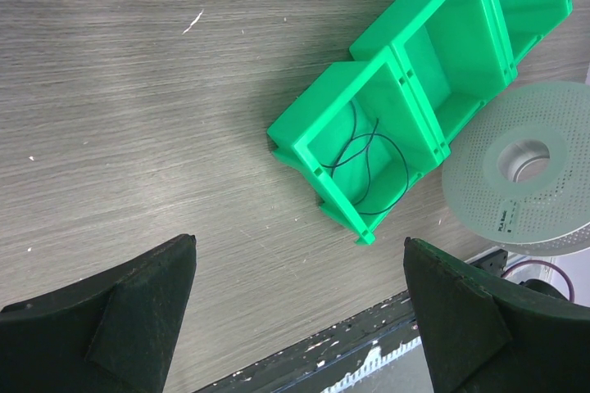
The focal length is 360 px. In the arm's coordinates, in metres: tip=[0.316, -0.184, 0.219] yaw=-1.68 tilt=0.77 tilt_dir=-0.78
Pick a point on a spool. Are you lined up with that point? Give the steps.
Spool: pixel (583, 192)
Going straight down, the gripper lands at: (184, 161)
Offset right in the picture ≈ 0.342 m
Offset up in the picture ≈ -0.036 m
Picture right, in the arm's axes = (cos(yaw), sin(yaw)) = (cos(-1.68), sin(-1.68)) = (-0.109, -0.994)
Picture up, in the arm's axes = (-sin(yaw), cos(yaw)) = (0.994, -0.109)
Move = offset right × picture right + offset up × picture up = 0.342 × (-0.109, -0.994) + (-0.036) × (0.994, -0.109) = (-0.073, -0.336) m
New position = tip + move = (0.316, -0.184) + (-0.073, -0.336) = (0.243, -0.520) m
Distance to move = √((-0.073)² + (-0.336)²) = 0.344 m
Lined up (within 0.02 m)? 0.344 ≥ 0.02, so no
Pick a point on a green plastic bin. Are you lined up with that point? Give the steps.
Green plastic bin: pixel (443, 34)
Going straight down, the gripper lands at: (184, 161)
Offset right in the picture ≈ 0.284 m
Offset up in the picture ≈ 0.120 m
Picture right, in the arm's axes = (cos(yaw), sin(yaw)) = (cos(-1.68), sin(-1.68)) = (-0.109, -0.994)
Picture up, in the arm's axes = (-sin(yaw), cos(yaw)) = (0.994, -0.109)
Move = offset right × picture right + offset up × picture up = 0.284 × (-0.109, -0.994) + 0.120 × (0.994, -0.109) = (0.088, -0.295) m
New position = tip + move = (0.316, -0.184) + (0.088, -0.295) = (0.404, -0.479) m
Distance to move = √(0.088² + (-0.295)²) = 0.308 m
Lined up (within 0.02 m)? 0.308 ≥ 0.02, so no
